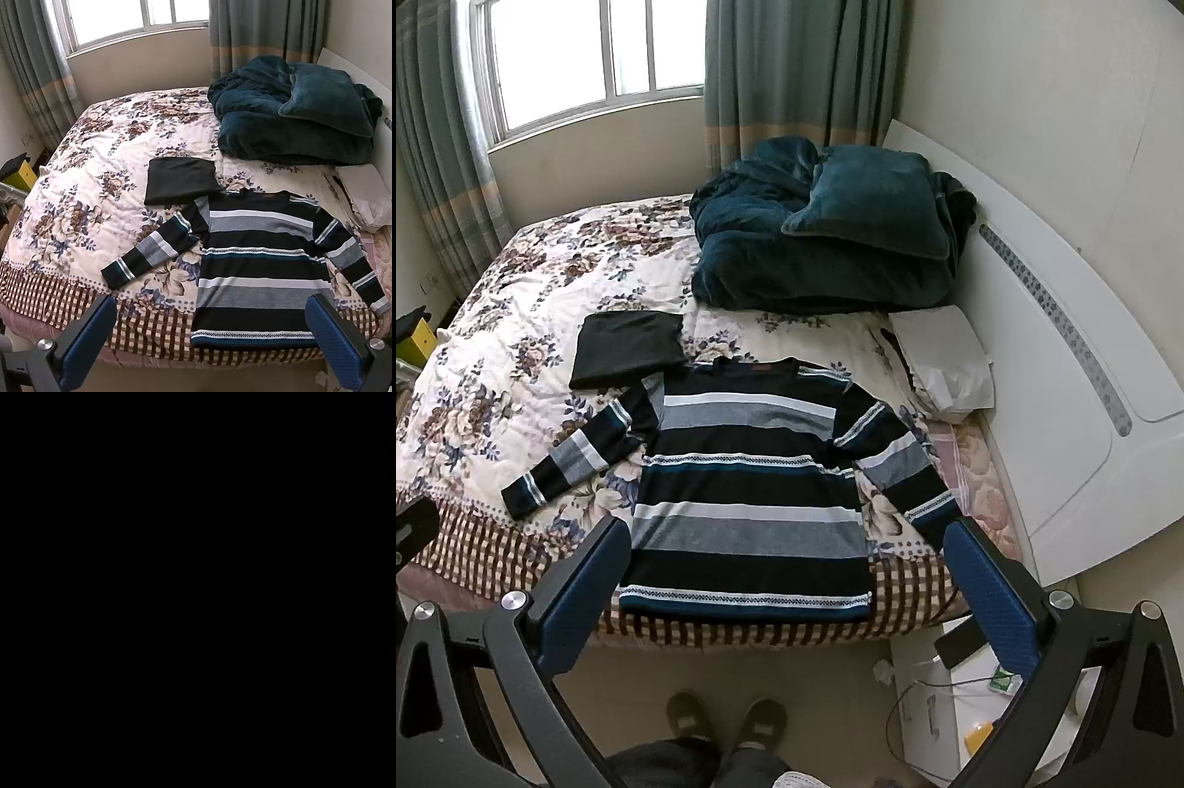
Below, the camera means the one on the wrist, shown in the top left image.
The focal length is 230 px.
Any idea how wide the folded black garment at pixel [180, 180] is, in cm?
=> 27 centimetres
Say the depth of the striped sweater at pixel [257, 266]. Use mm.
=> 664 millimetres
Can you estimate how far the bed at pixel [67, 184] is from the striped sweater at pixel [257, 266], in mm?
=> 948 millimetres
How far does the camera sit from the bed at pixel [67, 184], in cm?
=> 95 centimetres
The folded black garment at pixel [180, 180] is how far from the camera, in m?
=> 0.84 metres
